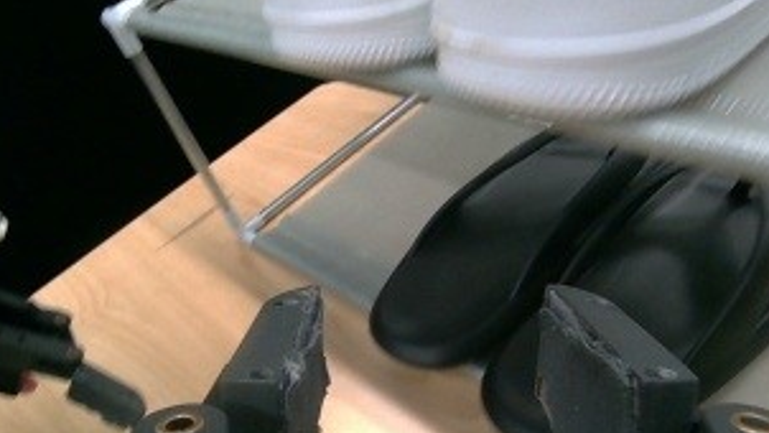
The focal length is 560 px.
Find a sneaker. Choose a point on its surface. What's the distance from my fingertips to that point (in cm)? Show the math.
Where the fingertips would meet: pixel (432, 332), depth ≈ 11.2 cm
Sneaker: pixel (553, 57), depth ≈ 14.7 cm
Ahead = object depth - fingertip depth = 14.7 - 11.2 = 3.5 cm
Right of the fingertips ≈ 3.5 cm
Down from the fingertips ≈ -7.1 cm
Distance = sqrt(ahead^2 + right^2 + down^2) = sqrt(3.5^2 + 3.5^2 + (-7.1)^2) = 8.7 cm
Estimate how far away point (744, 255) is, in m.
0.312
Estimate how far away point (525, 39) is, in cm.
15.1
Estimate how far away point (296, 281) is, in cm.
43.6
